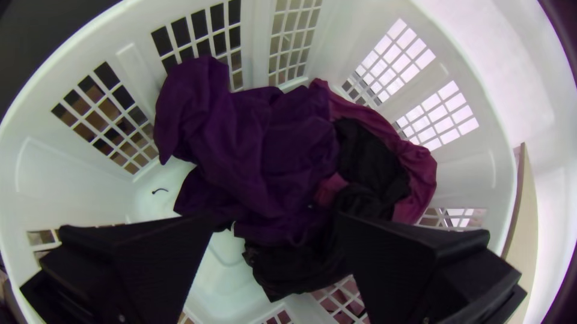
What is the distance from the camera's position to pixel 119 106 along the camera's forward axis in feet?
0.58

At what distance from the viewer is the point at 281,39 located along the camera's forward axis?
0.845 feet

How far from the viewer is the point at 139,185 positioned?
285 millimetres

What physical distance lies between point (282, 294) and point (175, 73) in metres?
0.30

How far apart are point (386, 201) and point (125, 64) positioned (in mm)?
374

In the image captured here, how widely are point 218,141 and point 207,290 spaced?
0.22 metres

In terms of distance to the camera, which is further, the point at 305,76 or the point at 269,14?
the point at 305,76

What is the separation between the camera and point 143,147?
258mm

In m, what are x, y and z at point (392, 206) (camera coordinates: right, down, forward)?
(0.184, 0.063, 0.282)

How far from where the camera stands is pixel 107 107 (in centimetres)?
16.2

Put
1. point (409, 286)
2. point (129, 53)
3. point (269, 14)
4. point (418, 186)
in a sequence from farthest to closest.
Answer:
point (418, 186)
point (269, 14)
point (129, 53)
point (409, 286)

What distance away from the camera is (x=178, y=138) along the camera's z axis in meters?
0.21

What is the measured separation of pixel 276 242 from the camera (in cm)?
24.9

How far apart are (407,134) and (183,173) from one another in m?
0.39

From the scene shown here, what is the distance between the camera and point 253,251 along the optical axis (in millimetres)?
258

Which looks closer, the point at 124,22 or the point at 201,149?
the point at 124,22

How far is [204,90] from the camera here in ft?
0.65

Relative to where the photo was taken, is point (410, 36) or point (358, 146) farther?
point (358, 146)

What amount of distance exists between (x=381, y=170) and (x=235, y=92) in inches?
10.26

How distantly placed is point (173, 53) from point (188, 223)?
0.18m

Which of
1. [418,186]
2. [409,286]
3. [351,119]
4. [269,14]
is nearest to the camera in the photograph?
[409,286]

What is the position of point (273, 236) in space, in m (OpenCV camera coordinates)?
(0.000, 0.088, 0.247)

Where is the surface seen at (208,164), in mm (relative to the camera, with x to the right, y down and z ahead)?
(-73, -2, 221)
